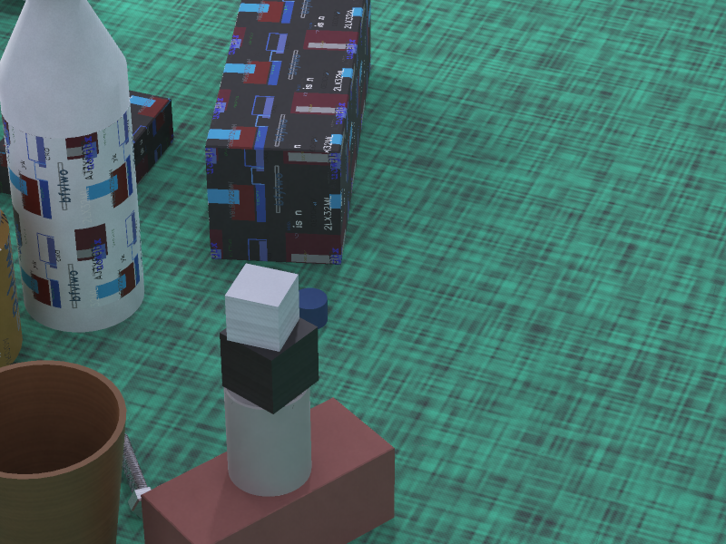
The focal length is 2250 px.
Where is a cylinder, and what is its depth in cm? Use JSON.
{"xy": [268, 445], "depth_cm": 97.1}
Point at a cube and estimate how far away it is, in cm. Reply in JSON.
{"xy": [262, 306], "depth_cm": 93.1}
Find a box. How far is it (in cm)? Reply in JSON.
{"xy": [288, 131], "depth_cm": 117.0}
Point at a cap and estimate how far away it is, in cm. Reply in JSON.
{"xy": [313, 306], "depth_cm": 114.7}
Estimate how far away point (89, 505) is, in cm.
95.5
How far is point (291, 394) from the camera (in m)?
0.961
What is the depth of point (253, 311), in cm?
93.4
